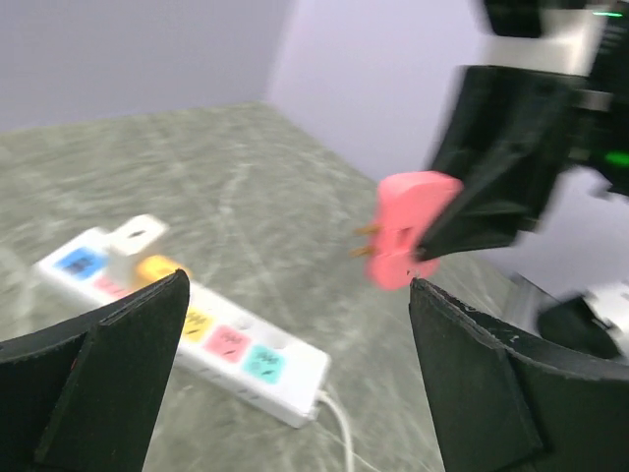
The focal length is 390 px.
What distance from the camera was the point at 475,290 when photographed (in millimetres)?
676

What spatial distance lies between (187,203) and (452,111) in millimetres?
417

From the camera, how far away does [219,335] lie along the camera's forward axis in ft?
1.257

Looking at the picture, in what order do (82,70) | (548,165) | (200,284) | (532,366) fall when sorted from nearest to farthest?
(532,366) → (548,165) → (200,284) → (82,70)

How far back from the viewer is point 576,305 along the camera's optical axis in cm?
45.6

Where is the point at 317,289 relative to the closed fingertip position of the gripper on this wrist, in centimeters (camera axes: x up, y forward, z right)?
(-5.2, 37.9, 1.2)

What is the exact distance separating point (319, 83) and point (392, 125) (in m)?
0.197

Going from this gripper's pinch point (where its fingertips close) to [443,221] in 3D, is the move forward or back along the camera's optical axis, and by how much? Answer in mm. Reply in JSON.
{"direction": "forward", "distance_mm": 66}

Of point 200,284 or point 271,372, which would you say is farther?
point 200,284

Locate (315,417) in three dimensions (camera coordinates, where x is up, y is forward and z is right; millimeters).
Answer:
(-182, 390, 3)

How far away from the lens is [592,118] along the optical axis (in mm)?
219

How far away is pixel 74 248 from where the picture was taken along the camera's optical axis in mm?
392

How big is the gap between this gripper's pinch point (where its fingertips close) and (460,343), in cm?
6.8

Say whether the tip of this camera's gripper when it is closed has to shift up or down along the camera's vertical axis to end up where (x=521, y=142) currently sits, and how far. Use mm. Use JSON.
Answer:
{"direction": "up", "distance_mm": 71}

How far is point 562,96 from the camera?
202 millimetres

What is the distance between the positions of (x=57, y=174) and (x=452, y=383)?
560 mm

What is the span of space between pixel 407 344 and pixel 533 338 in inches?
17.63

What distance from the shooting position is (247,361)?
37.4cm

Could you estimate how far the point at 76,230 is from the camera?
17.64 inches

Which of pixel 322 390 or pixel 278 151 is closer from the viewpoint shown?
pixel 322 390

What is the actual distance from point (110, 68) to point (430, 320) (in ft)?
2.160

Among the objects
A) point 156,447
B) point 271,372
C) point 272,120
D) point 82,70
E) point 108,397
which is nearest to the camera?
point 108,397

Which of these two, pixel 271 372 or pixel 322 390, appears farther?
pixel 322 390

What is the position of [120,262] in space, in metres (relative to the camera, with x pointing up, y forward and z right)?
(-0.022, 0.352, -0.177)

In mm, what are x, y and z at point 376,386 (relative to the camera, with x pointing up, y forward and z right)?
(-173, 447, 74)

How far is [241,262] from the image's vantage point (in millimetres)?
512

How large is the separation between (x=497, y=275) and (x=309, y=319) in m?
0.449
